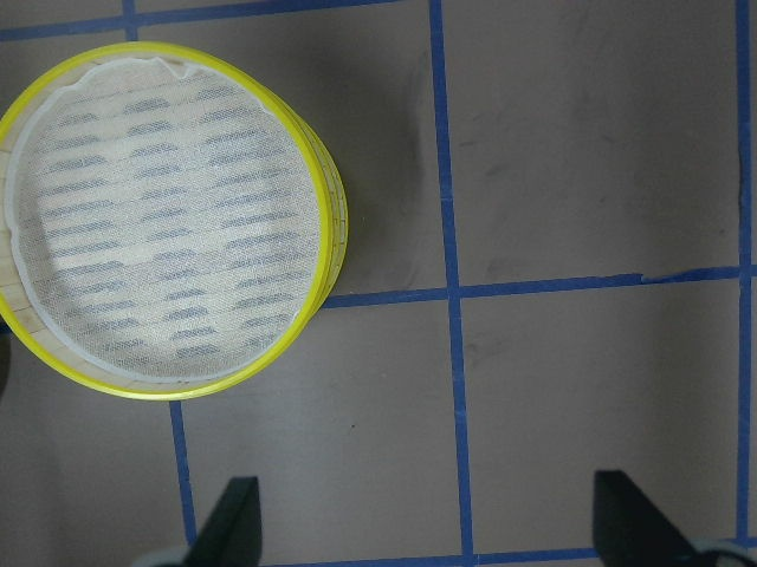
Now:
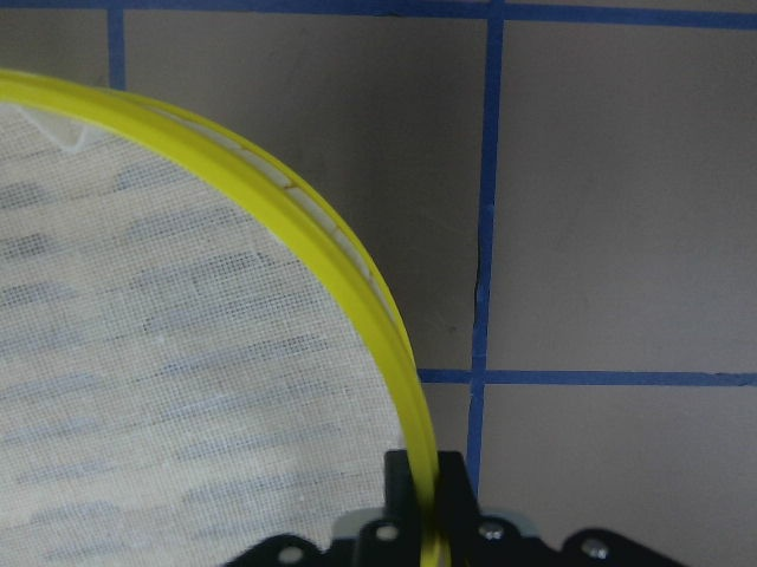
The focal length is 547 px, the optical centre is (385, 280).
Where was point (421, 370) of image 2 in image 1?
[693, 268]
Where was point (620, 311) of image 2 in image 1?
out of view
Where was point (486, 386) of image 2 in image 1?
[753, 279]
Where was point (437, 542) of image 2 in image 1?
moved
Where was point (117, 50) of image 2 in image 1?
[437, 29]
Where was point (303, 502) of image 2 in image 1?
out of view
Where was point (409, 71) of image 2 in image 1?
[673, 19]
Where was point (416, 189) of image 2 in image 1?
[684, 115]
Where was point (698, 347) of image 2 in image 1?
out of view
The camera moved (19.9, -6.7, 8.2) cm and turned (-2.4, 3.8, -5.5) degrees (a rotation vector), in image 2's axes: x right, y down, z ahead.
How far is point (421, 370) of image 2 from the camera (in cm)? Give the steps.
Same point in image 1: (693, 268)
Lens distortion: small
With the camera's turn undone = (693, 268) rotated by (2.4, -3.8, 5.5) degrees = (648, 273)
Shift in x = 648 − 421 = 227 px
Pixels from centre = 648 − 385 = 263 px
Depth = (focal length × move right − pixels from centre × move ahead) / shift = (547 × 19.9 − 263 × 8.2) / 227 = (10885.3 − 2156.6) / 227 = 8728.7 / 227 = 38.5 cm
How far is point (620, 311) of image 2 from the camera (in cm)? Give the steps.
Same point in image 1: out of view, so can't triangulate
Depth ≈ 37.4 cm
